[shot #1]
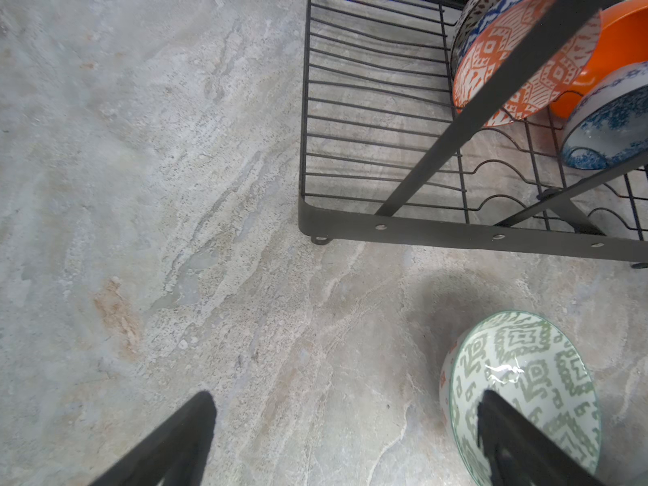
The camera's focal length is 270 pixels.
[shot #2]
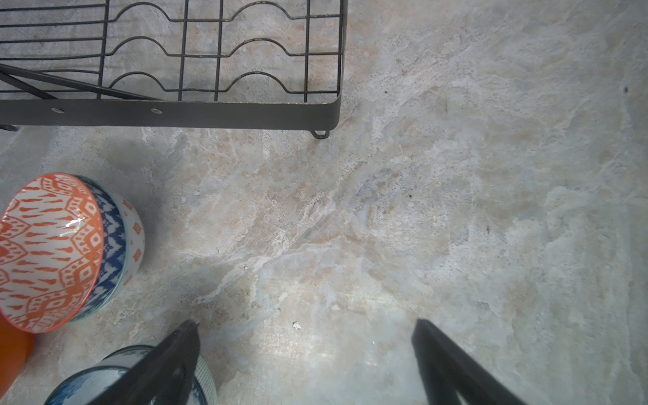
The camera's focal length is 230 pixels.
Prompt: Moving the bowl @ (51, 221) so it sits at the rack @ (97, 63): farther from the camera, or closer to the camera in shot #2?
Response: Farther

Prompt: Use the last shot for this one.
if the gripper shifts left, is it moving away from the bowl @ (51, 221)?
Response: Nope

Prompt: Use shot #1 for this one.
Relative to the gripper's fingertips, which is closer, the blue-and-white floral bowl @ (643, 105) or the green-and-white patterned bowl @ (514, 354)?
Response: The green-and-white patterned bowl

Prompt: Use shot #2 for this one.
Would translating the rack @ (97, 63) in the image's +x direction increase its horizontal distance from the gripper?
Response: Nope

